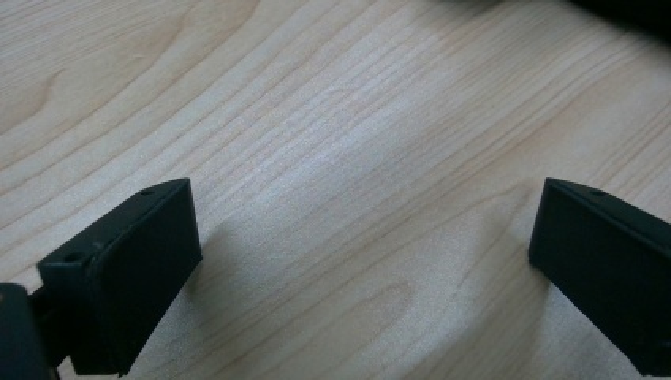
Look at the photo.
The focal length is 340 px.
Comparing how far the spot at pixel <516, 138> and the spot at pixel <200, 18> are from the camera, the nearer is the spot at pixel <516, 138>.
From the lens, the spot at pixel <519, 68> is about 12.3 cm away.
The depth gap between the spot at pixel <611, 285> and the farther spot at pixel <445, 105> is 5.0 cm.
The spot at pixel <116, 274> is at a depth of 5.9 cm.
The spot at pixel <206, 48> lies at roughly 12.7 cm from the camera.
